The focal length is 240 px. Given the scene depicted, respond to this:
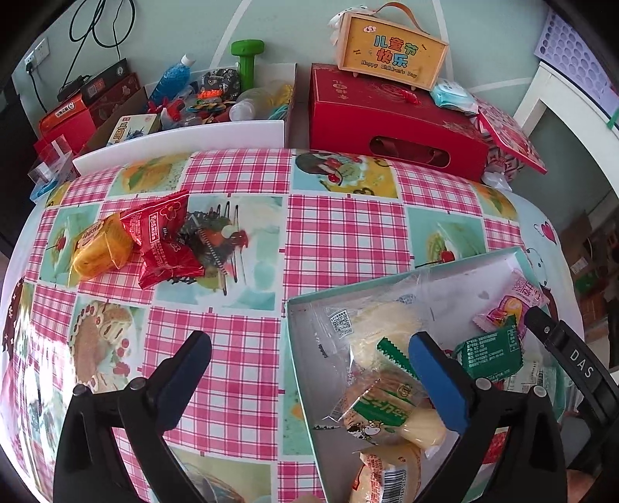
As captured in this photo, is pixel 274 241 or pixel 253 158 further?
pixel 253 158

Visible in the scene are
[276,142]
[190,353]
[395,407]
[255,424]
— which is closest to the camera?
[190,353]

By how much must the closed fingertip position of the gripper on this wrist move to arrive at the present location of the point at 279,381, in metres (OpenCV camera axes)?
(-0.023, 0.058, 0.043)

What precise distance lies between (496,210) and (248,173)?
1.102ft

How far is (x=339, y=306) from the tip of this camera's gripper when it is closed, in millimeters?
75

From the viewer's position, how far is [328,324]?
0.636 feet

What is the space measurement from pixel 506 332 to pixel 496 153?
0.46 meters

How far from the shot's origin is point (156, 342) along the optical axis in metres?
0.17

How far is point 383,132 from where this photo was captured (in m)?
0.31

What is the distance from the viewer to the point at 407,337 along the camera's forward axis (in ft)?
0.47

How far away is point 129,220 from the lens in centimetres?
17.0

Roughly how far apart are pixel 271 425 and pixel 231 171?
0.26 meters

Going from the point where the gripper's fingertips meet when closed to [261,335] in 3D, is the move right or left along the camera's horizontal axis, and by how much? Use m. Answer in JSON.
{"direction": "left", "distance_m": 0.039}

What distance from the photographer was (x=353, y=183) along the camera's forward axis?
0.818ft

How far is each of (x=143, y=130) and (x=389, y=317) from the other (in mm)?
510

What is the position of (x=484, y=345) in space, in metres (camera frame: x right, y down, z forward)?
(0.134, 0.060, 0.136)

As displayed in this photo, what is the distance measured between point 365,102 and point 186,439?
474 mm

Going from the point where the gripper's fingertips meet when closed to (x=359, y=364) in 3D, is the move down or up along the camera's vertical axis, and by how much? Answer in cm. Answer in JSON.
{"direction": "down", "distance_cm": 3.1}

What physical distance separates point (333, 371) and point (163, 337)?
152 mm

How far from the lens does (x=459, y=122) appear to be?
0.33 m

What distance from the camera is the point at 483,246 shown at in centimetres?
24.0

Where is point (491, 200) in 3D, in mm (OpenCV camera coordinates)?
(266, -95, 262)

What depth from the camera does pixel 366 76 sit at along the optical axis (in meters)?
0.37

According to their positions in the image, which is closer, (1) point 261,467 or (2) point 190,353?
(2) point 190,353

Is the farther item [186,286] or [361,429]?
[186,286]

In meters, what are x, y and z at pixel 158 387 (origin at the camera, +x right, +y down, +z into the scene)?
(-0.052, 0.042, 0.063)

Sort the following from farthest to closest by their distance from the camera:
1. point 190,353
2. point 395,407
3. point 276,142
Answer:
1. point 276,142
2. point 395,407
3. point 190,353
